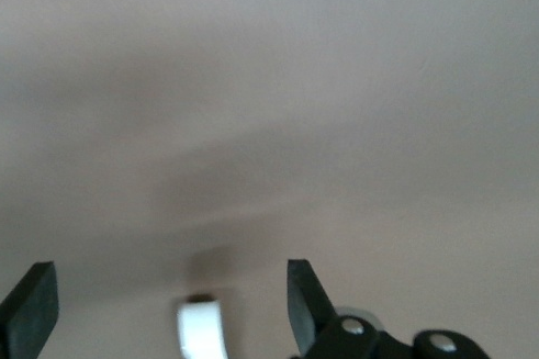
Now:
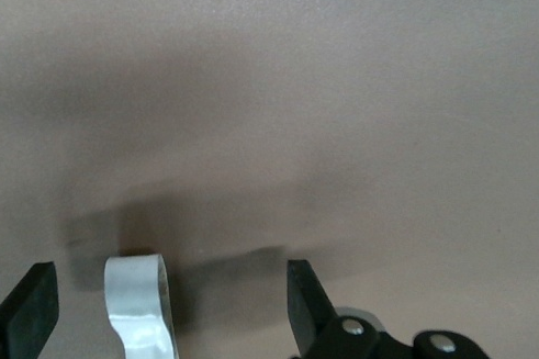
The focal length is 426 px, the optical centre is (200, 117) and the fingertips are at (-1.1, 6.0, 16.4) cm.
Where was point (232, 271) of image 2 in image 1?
[270, 308]
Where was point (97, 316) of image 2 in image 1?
[169, 350]
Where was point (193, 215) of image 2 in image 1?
[240, 263]
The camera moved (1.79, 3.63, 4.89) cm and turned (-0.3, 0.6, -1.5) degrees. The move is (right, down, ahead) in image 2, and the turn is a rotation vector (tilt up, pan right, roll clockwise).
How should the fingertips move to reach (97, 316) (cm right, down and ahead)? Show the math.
In image 1: (169, 350)
Lens distortion: small
With the camera's turn undone = (169, 350) rotated by (0.3, -0.6, 1.5) degrees = (159, 346)
Disparity in x = 159 - 97 = 62 px
Pixels from centre = 159 - 200 = -41 px
Depth = (focal length * move right - pixels from centre * move ahead) / disparity = (426 * 1.79 - (-41) * 4.89) / 62 = (762.54 - (-200.49)) / 62 = 963.03 / 62 = 15.5 cm
Right of the camera = (x - centre x) * depth / focal length = (97 - 200) * 15.5 / 426 = -3.7 cm
Down from the camera = (y - centre y) * depth / focal length = (316 - 117) * 15.5 / 426 = 7.2 cm
Offset = (right, down, depth) - fingertips = (-3.7, 7.2, 15.5) - (-1.1, 6.0, 16.4) = (-2.6, 1.2, -0.9) cm
Between the fingers? maybe
